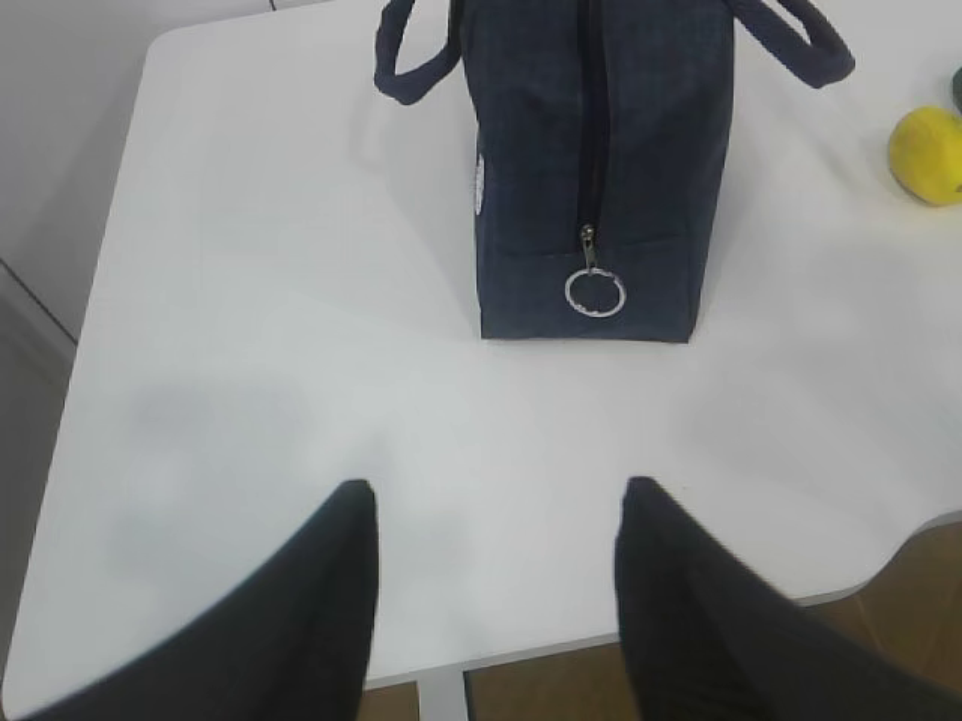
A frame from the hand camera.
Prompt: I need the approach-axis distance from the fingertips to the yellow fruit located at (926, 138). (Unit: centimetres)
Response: 32.2

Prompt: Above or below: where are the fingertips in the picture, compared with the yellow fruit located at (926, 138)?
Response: below

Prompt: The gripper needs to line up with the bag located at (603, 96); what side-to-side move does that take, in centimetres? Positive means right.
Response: +4.5

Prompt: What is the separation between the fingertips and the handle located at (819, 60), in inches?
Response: 11.3

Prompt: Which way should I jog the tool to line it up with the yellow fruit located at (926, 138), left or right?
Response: right

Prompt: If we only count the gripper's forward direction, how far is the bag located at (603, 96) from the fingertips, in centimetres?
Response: 20.7

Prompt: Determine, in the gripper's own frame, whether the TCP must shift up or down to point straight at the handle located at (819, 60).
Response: up

